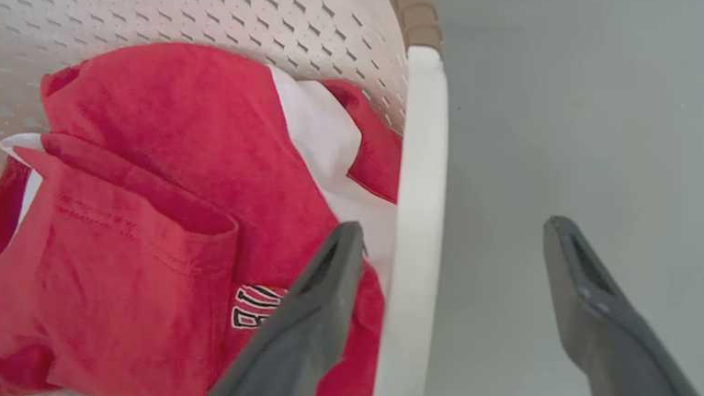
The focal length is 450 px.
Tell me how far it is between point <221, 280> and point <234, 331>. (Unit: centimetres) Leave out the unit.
2.3
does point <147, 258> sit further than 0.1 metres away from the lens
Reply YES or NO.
YES
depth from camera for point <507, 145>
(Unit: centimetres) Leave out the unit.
24.9
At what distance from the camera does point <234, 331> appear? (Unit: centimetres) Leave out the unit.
20.3
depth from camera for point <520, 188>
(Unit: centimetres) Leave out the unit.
24.4
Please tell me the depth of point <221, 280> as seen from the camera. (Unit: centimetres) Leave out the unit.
19.6
